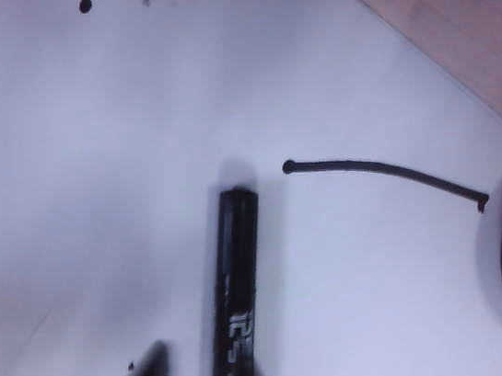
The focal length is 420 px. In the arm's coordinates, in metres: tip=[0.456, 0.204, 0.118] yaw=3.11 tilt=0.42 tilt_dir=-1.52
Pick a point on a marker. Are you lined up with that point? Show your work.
Marker: at (236, 294)
Where the gripper would land: (226, 261)
Offset right in the picture ~ 0.003 m
Offset up in the picture ~ -0.013 m
Picture right, in the arm's axes = (cos(yaw), sin(yaw)) = (cos(3.11), sin(3.11)) = (-1.000, 0.032)
Picture up, in the arm's axes = (-sin(yaw), cos(yaw)) = (-0.032, -1.000)
Move = offset right * picture right + offset up * picture up = 0.003 * (-1.000, 0.032) + (-0.013) * (-0.032, -1.000) = (-0.003, 0.013) m
New position = tip + move = (0.456, 0.204) + (-0.003, 0.013) = (0.453, 0.217) m
Distance to move = sqrt((-0.003)**2 + 0.013**2) = 0.013 m
Lined up (within 0.02 m)? 0.013 < 0.02, so yes
